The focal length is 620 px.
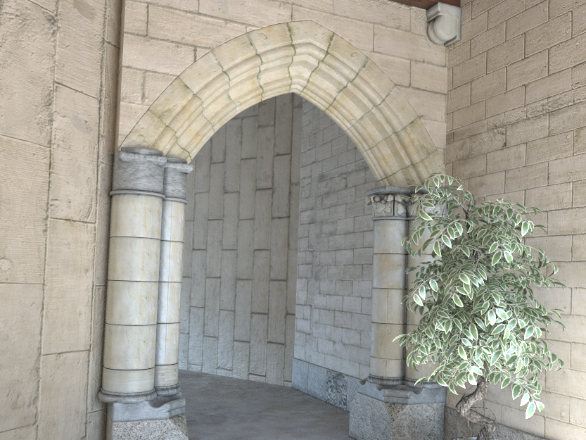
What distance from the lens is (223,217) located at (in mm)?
7214

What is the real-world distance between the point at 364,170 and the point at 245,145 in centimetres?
222

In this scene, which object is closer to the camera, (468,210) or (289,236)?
(468,210)

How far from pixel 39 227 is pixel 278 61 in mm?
1715

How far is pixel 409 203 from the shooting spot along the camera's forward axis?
163 inches

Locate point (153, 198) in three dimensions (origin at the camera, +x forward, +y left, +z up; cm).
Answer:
(339, 75, 11)

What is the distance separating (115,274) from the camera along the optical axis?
10.9ft

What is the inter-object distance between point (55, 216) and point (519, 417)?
2.69m

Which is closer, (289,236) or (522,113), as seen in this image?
(522,113)

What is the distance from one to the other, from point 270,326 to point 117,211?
3519 millimetres

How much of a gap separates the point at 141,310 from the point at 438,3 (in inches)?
106

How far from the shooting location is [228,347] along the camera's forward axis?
6.96 meters

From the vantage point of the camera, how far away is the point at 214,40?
12.0 feet

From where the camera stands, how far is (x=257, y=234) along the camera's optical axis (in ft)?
22.5

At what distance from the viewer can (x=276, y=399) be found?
565 centimetres

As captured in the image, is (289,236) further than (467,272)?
Yes

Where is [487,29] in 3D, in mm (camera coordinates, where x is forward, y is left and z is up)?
(3897, -1214, 1182)

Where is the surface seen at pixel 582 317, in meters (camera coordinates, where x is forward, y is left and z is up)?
(3.04, -1.44, -0.49)

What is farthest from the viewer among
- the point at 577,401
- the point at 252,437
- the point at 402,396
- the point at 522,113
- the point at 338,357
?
the point at 338,357

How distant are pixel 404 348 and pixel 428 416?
459 millimetres

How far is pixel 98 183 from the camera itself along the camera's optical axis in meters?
3.44

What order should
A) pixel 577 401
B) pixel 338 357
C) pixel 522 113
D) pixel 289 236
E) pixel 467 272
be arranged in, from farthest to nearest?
pixel 289 236 → pixel 338 357 → pixel 522 113 → pixel 577 401 → pixel 467 272

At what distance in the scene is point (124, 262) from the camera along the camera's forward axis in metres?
3.31
